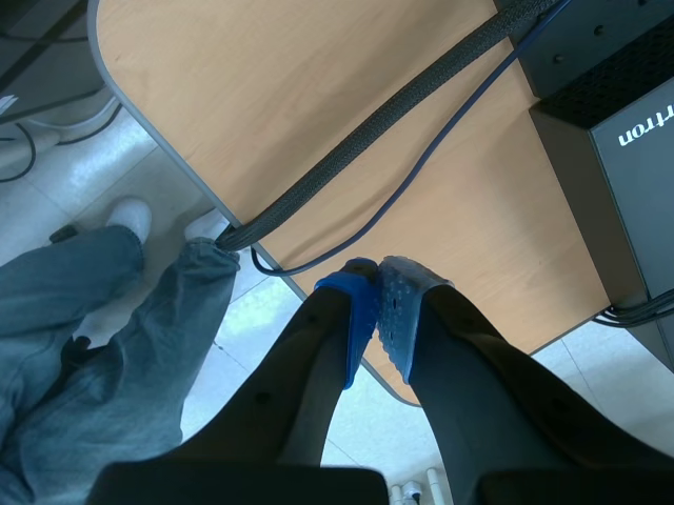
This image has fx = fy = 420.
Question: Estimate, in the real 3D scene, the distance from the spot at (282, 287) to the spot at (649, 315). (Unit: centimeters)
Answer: approximately 98.0 centimeters

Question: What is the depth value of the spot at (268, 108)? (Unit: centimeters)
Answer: approximately 29.0 centimeters

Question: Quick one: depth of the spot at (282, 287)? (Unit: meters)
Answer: approximately 1.203 meters

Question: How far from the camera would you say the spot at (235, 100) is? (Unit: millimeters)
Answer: approximately 287 millimeters

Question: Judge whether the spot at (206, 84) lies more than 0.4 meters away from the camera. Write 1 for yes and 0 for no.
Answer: 0

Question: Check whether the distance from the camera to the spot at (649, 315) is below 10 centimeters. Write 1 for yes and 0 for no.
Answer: 0

